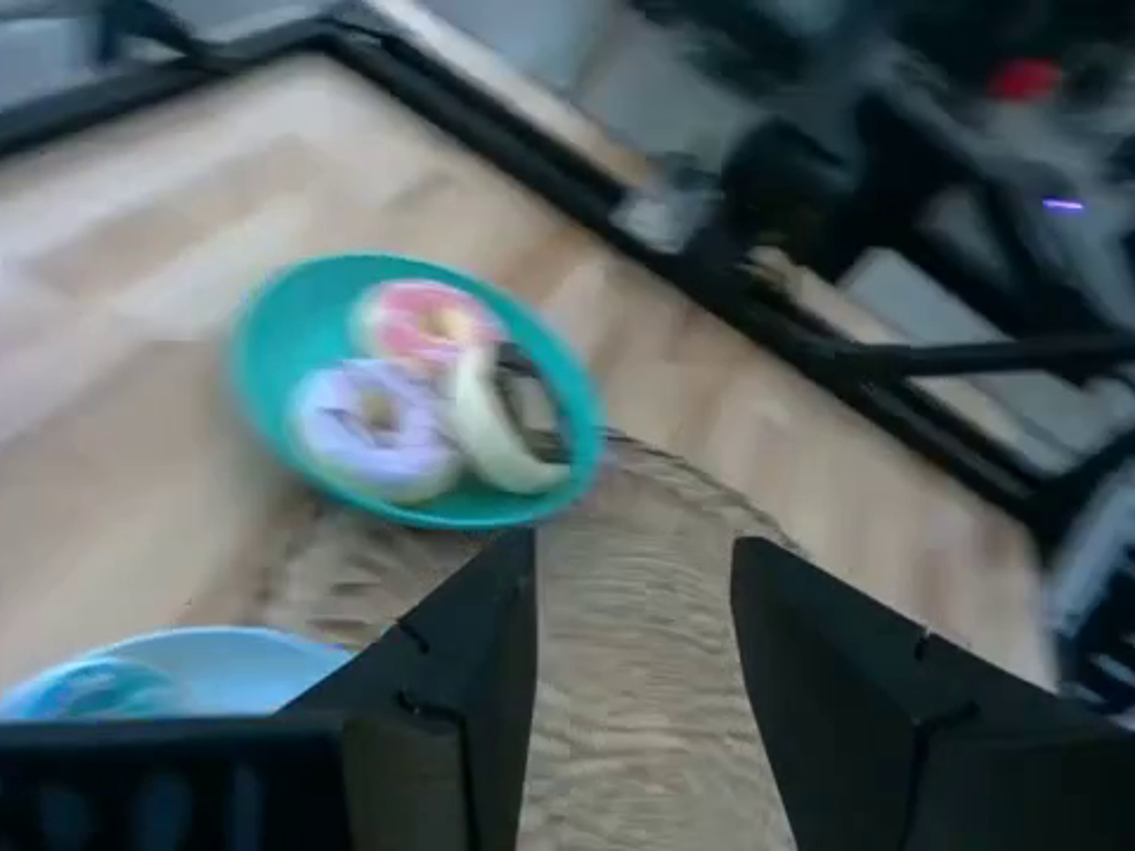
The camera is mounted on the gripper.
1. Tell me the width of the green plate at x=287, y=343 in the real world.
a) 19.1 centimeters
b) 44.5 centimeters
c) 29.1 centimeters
a) 19.1 centimeters
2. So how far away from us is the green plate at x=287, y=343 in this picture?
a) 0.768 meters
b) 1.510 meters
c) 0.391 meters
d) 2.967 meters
c) 0.391 meters
